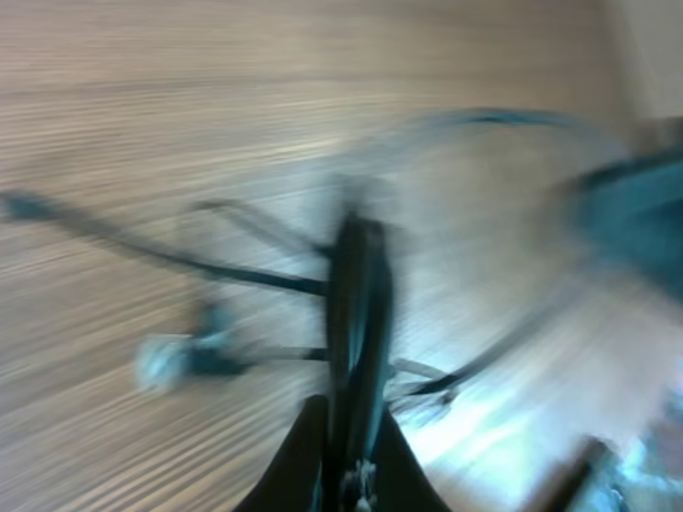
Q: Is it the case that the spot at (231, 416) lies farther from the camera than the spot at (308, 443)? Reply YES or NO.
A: YES
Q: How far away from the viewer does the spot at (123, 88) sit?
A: Approximately 0.239 m
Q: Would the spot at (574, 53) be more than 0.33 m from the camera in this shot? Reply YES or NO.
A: YES
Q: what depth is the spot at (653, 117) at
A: Approximately 0.681 m
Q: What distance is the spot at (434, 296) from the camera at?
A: Approximately 0.355 m
